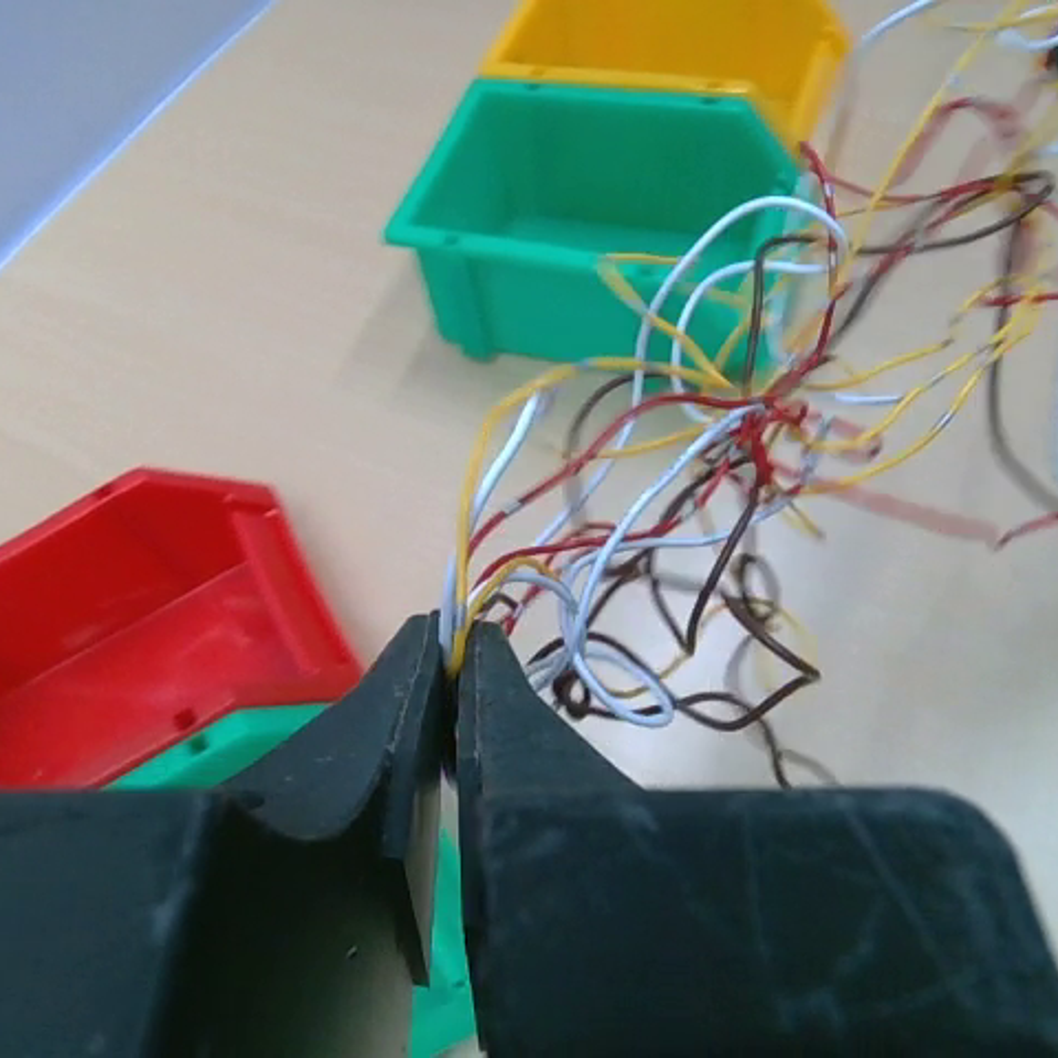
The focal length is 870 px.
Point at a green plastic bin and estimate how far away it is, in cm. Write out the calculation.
Pixel: (549, 177)
Edges: (579, 357), (600, 89)
Size in the image = sqrt((600 - 579)^2 + (357 - 89)^2) = 269 px
Actual size ≈ 13.0 cm
Distance from the camera = focal length * actual size / size in the image = 870 * 13.0 / 269 = 42.0 cm
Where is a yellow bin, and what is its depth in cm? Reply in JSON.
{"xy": [774, 54], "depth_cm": 48.1}
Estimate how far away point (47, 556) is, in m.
0.35
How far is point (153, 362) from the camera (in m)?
0.49
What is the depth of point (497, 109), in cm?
43.7
